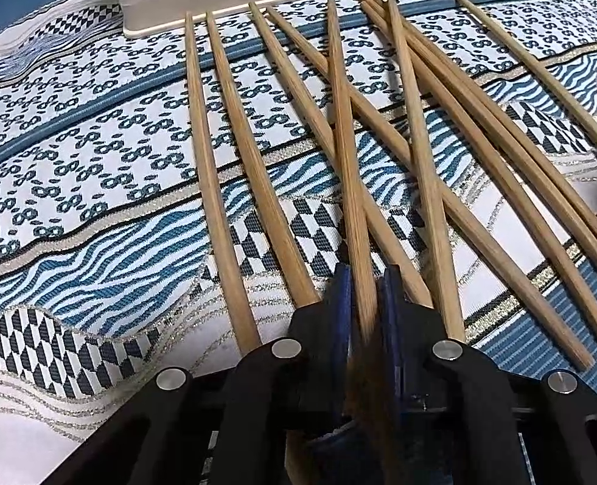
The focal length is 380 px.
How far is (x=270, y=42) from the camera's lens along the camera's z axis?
6.71 inches

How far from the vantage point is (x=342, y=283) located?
111 millimetres

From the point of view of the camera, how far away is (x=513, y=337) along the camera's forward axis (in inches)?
4.75

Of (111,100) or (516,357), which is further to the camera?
(111,100)

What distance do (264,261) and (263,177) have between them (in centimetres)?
3.2

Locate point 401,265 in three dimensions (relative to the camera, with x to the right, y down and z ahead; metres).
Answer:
(0.036, 0.009, 0.128)

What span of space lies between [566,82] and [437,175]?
0.125m

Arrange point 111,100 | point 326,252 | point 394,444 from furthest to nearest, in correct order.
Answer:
point 111,100
point 326,252
point 394,444

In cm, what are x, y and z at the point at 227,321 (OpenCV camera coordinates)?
(-2.5, 2.8, 12.8)

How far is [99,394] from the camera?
116 millimetres

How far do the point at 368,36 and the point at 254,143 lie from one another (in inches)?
3.84

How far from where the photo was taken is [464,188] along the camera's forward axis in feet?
0.476

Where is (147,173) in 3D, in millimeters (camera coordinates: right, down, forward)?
(-66, -27, 151)

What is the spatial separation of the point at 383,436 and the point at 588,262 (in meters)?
0.114

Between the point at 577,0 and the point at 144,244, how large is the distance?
0.389 metres

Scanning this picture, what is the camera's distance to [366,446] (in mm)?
110

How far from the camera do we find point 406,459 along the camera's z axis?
0.350 ft

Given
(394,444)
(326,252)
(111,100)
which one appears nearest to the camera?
(394,444)

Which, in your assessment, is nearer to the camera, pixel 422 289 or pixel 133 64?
pixel 422 289

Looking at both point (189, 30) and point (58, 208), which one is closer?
point (58, 208)

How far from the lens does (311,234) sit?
0.140m

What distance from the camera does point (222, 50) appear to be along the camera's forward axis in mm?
171

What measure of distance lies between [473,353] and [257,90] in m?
0.147
